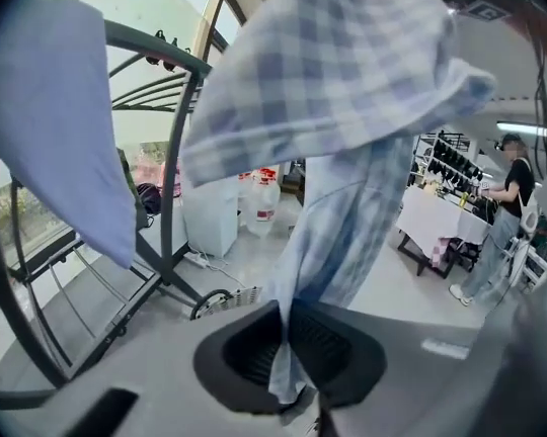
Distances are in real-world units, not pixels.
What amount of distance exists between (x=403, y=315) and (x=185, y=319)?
4.458ft

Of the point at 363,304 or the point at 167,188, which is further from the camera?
the point at 363,304

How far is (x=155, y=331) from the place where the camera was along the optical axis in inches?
20.43

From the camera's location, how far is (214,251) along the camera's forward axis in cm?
103.5

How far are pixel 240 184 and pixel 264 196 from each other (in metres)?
0.268

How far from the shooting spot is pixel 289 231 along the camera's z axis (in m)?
1.564

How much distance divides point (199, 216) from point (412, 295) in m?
1.727

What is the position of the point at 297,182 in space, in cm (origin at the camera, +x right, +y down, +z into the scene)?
(47.4, -72.6, 301.4)

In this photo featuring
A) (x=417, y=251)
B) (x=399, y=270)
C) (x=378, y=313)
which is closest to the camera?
(x=378, y=313)

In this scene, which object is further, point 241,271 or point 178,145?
point 241,271

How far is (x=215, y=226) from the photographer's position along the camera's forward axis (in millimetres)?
942

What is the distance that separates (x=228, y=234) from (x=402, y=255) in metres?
1.849

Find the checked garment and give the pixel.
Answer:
(340, 73)

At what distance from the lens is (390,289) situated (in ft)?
3.099

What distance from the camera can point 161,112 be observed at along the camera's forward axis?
872 millimetres

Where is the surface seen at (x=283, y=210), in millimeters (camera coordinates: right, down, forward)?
(127, -102, 2012)

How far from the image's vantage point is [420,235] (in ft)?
3.616

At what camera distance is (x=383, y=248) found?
148.4 cm
